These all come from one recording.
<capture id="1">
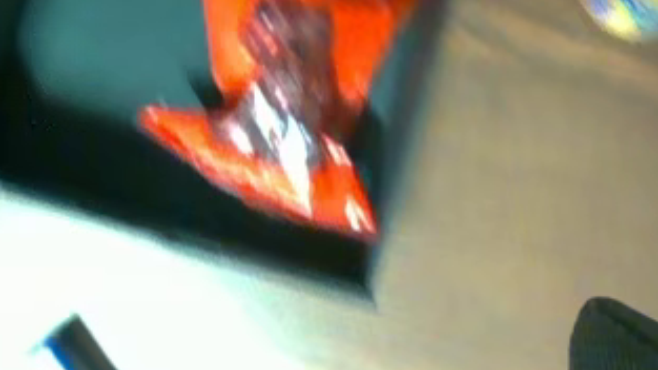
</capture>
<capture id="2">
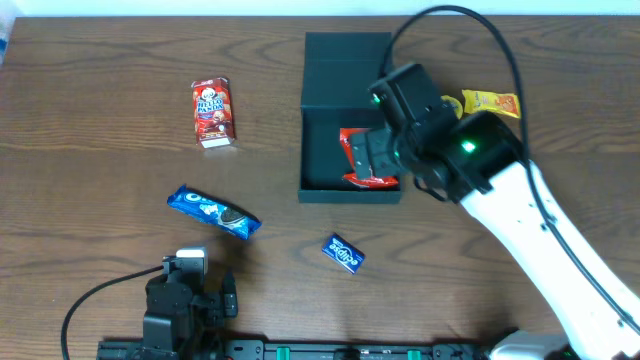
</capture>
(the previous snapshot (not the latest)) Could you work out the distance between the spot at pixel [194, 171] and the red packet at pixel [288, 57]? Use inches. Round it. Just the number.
3
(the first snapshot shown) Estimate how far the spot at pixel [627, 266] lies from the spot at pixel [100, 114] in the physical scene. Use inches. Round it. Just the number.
11
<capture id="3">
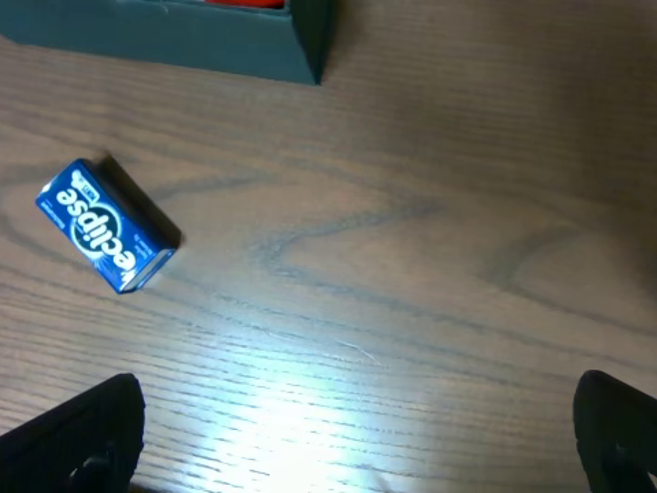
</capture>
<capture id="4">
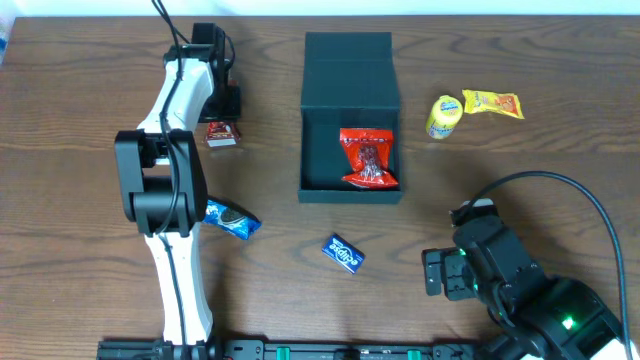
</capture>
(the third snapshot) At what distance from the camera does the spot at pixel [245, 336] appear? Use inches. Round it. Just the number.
11
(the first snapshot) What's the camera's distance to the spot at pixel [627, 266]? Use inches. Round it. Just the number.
14
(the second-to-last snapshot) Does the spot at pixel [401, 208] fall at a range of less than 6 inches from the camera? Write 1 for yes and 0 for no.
0
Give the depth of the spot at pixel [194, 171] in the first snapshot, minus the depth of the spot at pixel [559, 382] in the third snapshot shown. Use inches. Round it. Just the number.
4
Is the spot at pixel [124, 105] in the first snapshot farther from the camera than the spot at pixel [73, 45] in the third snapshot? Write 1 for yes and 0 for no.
1
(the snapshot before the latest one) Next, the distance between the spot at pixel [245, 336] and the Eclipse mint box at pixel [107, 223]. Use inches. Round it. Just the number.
4
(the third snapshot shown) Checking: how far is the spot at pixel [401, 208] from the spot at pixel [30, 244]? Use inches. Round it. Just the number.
9
